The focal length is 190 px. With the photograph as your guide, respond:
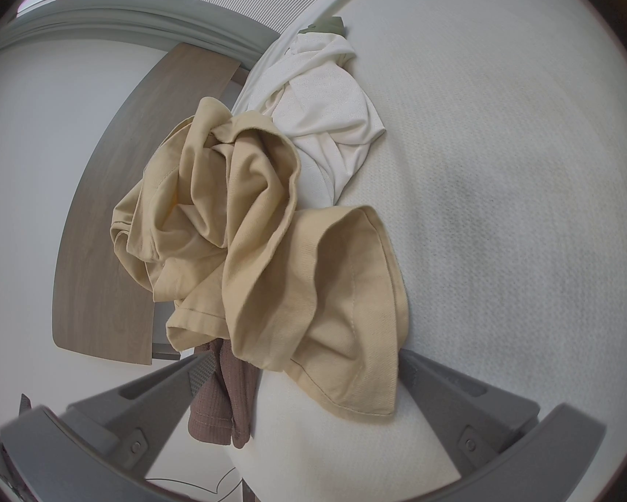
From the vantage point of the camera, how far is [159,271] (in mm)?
149

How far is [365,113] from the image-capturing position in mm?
101

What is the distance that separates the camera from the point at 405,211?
0.085 metres

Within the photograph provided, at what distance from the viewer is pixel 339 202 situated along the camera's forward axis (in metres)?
0.119

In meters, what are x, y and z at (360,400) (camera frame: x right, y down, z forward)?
(0.021, 0.064, 0.067)

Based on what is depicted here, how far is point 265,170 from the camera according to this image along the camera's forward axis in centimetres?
8.8

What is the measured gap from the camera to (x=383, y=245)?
89 millimetres

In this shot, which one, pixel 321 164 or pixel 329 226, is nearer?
pixel 329 226

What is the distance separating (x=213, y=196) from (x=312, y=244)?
6.6 cm

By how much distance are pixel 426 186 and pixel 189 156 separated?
124 mm

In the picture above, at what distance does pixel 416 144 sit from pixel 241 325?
0.425ft

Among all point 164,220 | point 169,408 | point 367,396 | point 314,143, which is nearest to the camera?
point 169,408

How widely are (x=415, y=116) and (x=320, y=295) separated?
11.0 cm

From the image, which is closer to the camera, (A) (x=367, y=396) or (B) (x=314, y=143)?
(A) (x=367, y=396)

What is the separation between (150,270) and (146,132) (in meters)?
0.748

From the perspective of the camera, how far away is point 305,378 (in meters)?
0.092

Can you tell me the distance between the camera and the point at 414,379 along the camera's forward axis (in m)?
0.061

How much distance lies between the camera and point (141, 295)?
1.517 ft

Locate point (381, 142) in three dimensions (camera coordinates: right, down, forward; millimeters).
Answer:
(41, -65, 101)

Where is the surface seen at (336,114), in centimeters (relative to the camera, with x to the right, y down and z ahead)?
(1.6, -8.8, 10.7)

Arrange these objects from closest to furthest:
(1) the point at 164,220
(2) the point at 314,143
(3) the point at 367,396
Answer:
(3) the point at 367,396 < (1) the point at 164,220 < (2) the point at 314,143

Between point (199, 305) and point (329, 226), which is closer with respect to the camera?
point (329, 226)

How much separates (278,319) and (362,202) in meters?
0.079
